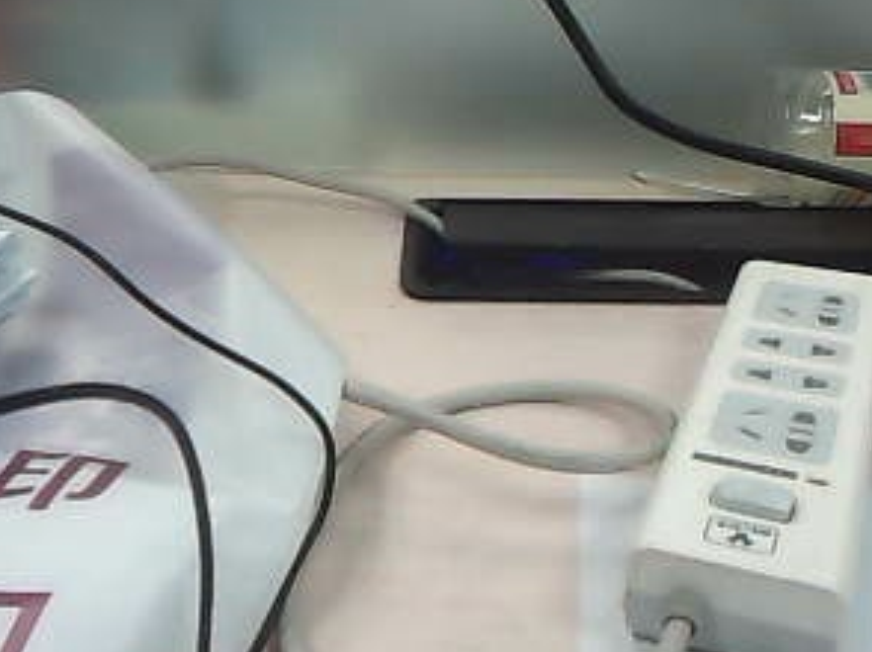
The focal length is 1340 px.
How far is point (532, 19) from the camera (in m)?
0.657
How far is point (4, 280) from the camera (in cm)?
43.4
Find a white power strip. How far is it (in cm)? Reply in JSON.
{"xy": [754, 514], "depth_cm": 36.1}
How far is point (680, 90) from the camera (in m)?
0.673
